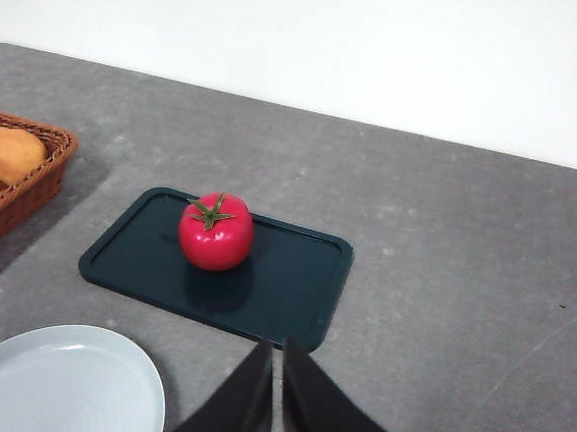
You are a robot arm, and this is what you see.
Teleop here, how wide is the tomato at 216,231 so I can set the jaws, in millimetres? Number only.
75
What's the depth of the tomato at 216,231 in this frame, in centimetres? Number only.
45.3
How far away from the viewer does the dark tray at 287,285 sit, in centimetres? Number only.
48.3
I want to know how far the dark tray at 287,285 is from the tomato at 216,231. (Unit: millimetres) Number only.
96
